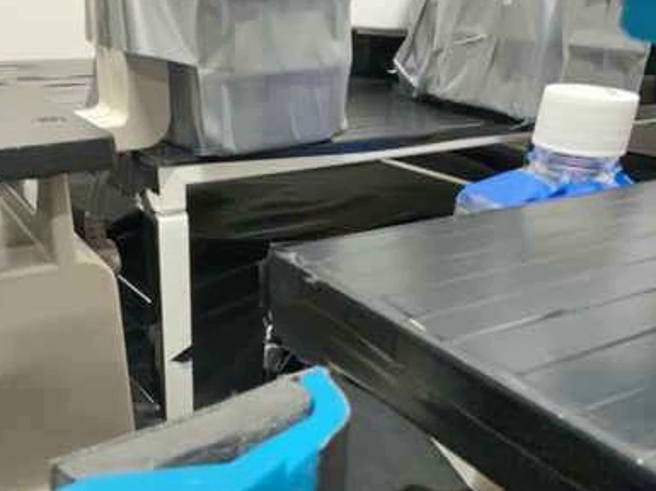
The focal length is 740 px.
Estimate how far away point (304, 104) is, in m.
0.354
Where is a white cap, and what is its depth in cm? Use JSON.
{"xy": [585, 121], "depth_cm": 32.4}
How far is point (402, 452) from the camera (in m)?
0.394
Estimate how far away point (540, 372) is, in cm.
16.2
